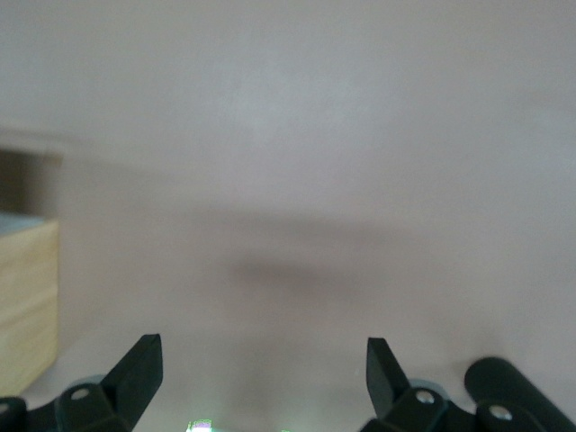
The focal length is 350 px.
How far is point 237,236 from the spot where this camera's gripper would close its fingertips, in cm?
41.1

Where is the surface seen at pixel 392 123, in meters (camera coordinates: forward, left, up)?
(0.534, -0.157, 0.144)

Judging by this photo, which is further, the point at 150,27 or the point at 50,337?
the point at 50,337

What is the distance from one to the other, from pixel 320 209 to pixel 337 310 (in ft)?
0.578

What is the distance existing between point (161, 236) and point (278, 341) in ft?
0.875

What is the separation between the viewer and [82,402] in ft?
0.347

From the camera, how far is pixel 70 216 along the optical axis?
56.1cm

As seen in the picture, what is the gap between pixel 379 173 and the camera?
548mm

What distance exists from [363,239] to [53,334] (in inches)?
21.63

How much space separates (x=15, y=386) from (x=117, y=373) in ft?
1.857

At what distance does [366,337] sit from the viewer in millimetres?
600

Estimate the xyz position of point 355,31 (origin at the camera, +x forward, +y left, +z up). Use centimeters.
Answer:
(51.0, -9.7, 27.3)

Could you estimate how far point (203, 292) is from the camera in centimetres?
58.5

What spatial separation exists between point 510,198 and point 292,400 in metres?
0.506

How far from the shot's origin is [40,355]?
0.565m

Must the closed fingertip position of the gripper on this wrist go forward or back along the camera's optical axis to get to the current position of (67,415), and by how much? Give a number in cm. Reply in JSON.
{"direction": "back", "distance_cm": 6.5}

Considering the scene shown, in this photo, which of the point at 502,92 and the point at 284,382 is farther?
the point at 284,382

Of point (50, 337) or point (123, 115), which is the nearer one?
point (123, 115)

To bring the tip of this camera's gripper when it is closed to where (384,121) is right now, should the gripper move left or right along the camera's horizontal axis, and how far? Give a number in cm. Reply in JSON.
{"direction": "right", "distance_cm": 15.6}

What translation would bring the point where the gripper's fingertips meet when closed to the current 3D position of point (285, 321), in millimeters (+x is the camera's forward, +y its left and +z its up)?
(431, -3, -118)

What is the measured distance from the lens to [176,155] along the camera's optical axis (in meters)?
0.543

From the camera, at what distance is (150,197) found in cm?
55.5

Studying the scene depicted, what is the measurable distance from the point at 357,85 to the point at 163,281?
442 mm

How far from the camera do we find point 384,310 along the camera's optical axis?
591 millimetres

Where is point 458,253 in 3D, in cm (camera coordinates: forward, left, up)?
(57.2, -27.8, -5.9)
